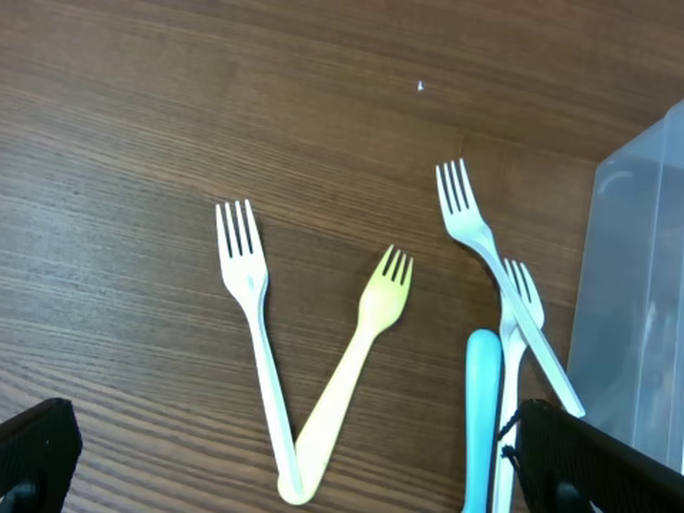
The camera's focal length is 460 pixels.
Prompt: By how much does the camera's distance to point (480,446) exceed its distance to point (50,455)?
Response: 19.2 cm behind.

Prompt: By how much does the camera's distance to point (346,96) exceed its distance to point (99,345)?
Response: 7.1 cm behind.

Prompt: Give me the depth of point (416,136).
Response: The camera is 32.2 cm from point (416,136).

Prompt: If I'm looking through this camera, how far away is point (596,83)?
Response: Its depth is about 36.5 cm.

